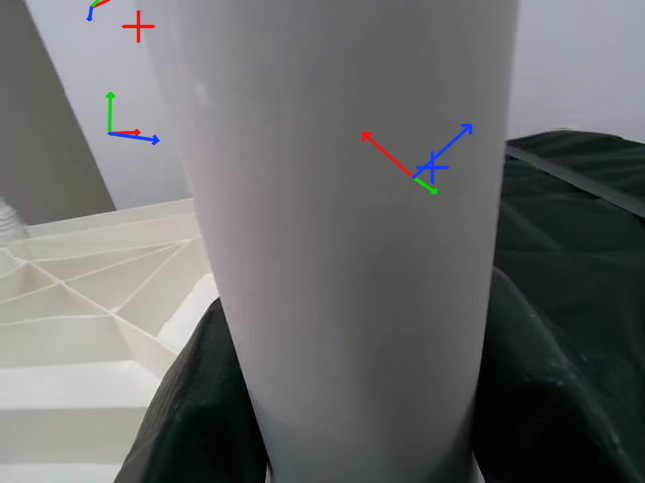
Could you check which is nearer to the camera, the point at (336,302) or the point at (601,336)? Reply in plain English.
Of the point at (336,302) and the point at (601,336), the shallower in depth is the point at (336,302).

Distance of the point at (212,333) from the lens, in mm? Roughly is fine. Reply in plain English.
From the viewpoint of this photo, the point at (212,333) is 66 mm away.

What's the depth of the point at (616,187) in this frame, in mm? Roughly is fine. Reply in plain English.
Looking through the camera, the point at (616,187) is about 343 mm away.

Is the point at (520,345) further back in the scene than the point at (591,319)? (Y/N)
N

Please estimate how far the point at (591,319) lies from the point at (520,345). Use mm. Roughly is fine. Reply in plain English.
Taking depth into account, the point at (591,319) and the point at (520,345) are 160 mm apart.

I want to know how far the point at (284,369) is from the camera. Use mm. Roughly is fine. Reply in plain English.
The point at (284,369) sits 54 mm from the camera.

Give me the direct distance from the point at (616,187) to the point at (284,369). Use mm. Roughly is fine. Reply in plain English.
Measured in 3D, the distance from the point at (616,187) to the point at (284,369) is 387 mm.

